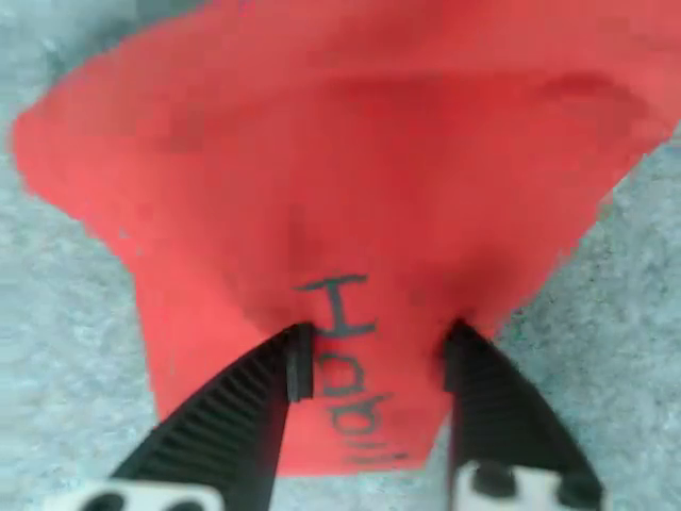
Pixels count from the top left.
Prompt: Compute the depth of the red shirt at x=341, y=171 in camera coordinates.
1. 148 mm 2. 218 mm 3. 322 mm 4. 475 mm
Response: 1

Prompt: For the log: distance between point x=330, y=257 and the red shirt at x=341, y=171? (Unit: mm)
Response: 29 mm

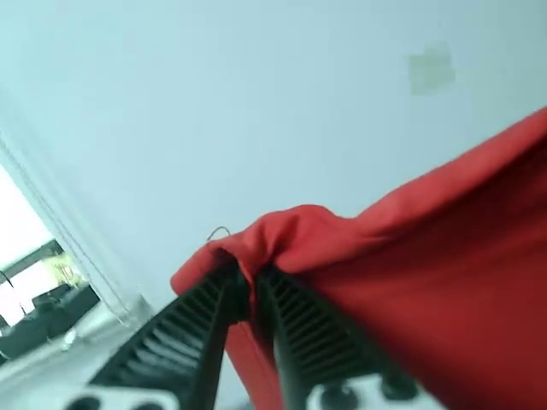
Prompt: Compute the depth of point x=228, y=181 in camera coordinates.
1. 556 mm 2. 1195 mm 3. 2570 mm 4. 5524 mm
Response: 1

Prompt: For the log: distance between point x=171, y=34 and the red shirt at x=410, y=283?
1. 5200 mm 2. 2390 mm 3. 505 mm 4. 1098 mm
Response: 3

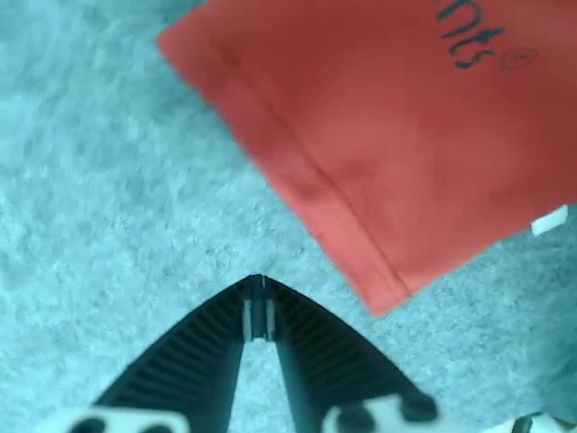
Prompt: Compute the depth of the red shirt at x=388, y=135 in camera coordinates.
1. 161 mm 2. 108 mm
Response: 1

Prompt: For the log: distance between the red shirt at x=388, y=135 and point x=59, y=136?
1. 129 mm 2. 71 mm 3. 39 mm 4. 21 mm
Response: 1

